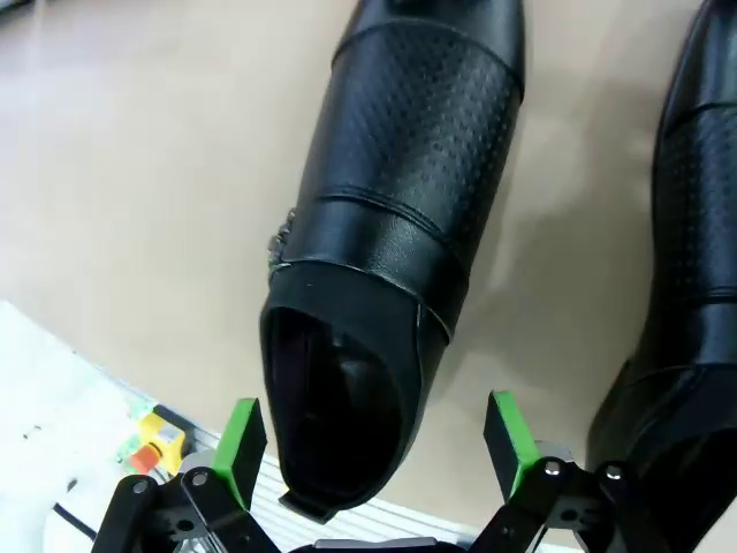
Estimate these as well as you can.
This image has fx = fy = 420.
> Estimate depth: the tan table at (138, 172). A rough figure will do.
10 inches
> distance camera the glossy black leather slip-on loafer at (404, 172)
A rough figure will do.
5 inches
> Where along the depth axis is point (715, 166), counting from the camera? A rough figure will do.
4 inches
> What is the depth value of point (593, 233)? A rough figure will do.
7 inches
